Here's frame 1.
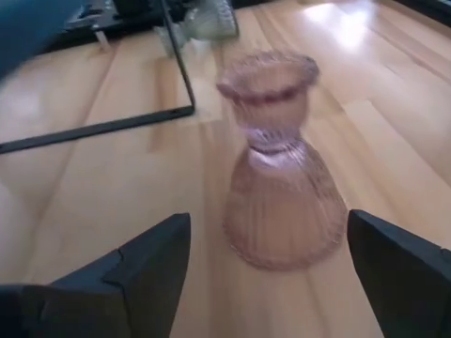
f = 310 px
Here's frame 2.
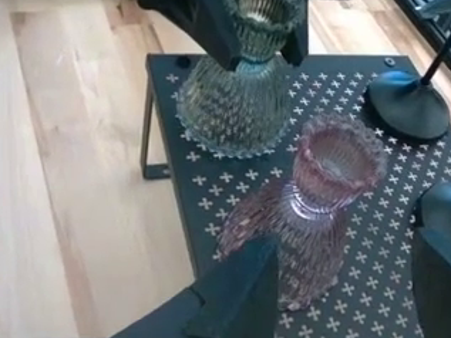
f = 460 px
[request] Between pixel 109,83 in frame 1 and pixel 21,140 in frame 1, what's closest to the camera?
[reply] Pixel 21,140 in frame 1.
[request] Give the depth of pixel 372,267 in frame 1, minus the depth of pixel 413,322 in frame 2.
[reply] -6.0 inches.
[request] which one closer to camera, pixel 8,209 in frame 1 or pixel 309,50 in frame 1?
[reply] Pixel 8,209 in frame 1.
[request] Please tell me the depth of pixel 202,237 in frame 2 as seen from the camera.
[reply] 9.8 inches.
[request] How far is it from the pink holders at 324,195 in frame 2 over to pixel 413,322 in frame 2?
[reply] 4.6 inches.
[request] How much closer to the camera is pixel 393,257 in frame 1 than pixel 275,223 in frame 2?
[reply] 5.1 inches.
